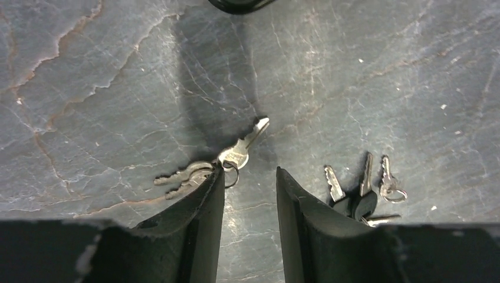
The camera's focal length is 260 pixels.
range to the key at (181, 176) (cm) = 15.4
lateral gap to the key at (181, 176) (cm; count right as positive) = -4.2
